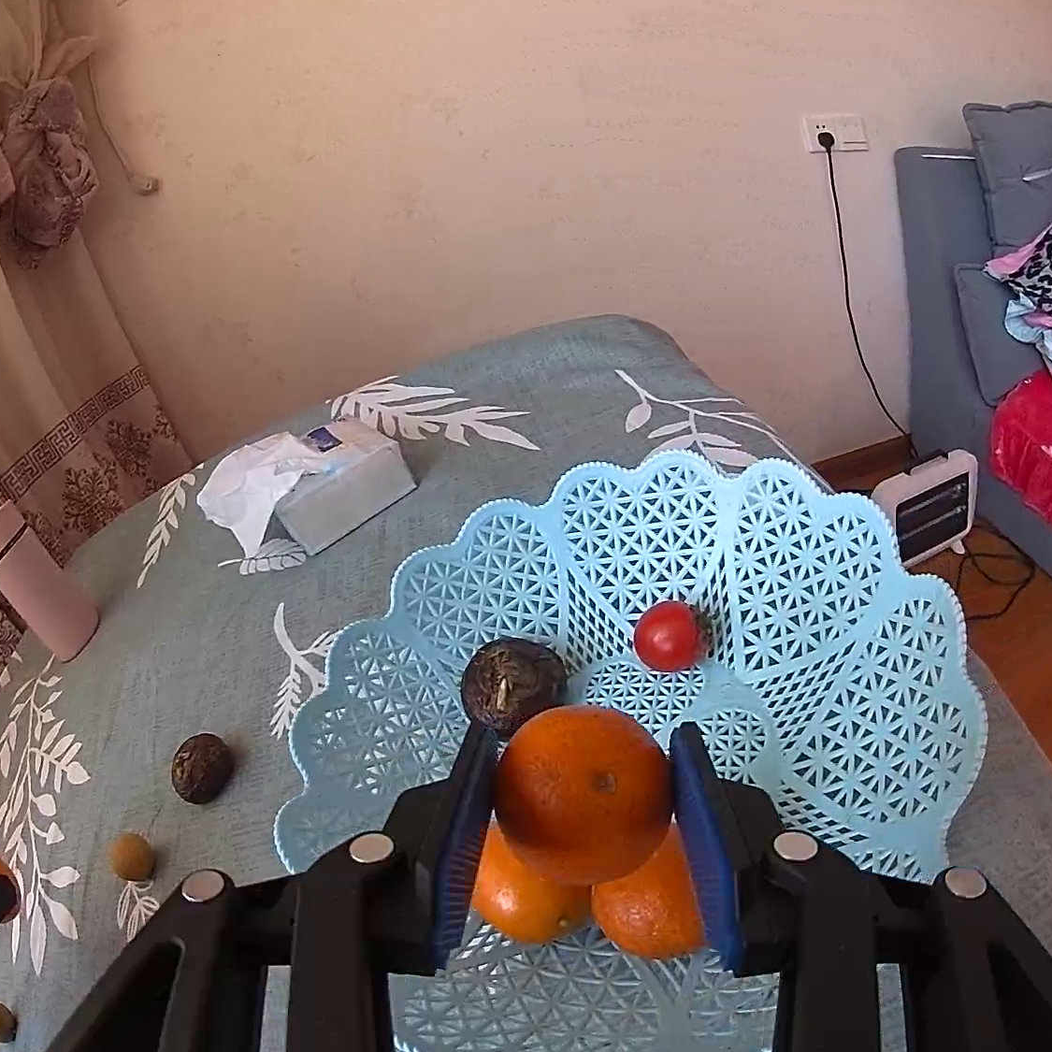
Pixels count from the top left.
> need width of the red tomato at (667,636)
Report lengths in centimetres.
Width-wise, the red tomato at (667,636) comes in at 2.9 cm.
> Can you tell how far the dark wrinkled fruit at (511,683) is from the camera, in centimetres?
In camera coordinates, the dark wrinkled fruit at (511,683) has a depth of 20.4 cm.
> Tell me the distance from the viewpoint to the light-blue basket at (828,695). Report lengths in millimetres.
The light-blue basket at (828,695) has a depth from the camera of 174 mm.
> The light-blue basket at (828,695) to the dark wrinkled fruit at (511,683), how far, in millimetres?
The distance of the light-blue basket at (828,695) from the dark wrinkled fruit at (511,683) is about 110 mm.
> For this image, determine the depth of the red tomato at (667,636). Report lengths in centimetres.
The red tomato at (667,636) sits 20.4 cm from the camera.
